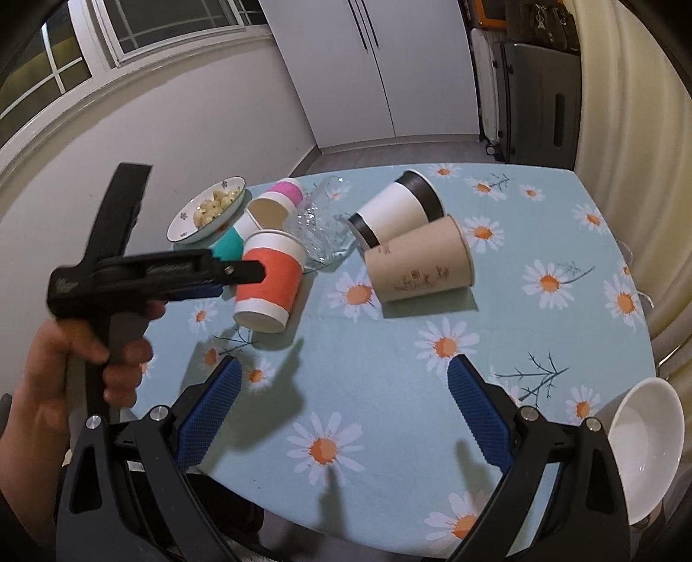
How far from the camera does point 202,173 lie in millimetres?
826

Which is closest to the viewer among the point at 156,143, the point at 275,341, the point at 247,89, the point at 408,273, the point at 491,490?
the point at 491,490

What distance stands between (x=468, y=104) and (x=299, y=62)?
3.138 feet

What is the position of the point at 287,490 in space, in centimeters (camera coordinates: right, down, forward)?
(-4.5, 16.7, 16.8)

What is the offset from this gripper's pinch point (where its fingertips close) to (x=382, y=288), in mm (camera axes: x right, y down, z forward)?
(32, -36, 96)

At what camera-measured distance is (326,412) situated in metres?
0.206

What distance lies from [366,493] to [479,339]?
0.513 feet

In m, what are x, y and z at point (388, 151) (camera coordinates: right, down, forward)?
(0.263, -0.787, 1.377)

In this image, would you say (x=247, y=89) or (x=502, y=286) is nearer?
(x=502, y=286)

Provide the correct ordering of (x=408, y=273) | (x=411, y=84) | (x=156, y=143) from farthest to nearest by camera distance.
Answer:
1. (x=411, y=84)
2. (x=156, y=143)
3. (x=408, y=273)

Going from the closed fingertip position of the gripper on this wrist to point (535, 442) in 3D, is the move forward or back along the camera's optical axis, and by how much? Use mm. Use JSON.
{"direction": "back", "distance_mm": 78}

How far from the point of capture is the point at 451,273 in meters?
0.204

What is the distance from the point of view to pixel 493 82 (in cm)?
77.4

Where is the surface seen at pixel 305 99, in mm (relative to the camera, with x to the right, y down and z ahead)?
(-220, -1106, 1266)

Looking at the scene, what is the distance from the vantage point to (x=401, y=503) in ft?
0.466

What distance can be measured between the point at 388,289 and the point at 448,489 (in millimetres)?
171

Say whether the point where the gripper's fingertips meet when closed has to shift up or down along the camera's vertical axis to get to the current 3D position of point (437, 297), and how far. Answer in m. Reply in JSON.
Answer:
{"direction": "up", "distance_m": 0.027}

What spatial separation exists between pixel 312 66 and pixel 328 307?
1.490 metres

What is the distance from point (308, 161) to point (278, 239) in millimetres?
1422

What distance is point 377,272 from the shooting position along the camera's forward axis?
0.223 meters

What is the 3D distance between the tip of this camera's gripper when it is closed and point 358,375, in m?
0.099

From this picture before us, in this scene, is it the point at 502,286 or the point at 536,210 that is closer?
the point at 502,286

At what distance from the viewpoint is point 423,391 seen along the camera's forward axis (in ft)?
0.637

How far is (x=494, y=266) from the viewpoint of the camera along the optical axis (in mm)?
243

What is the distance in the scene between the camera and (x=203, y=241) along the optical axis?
455mm

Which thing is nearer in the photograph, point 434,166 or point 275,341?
point 275,341

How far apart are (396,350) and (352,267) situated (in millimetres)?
115
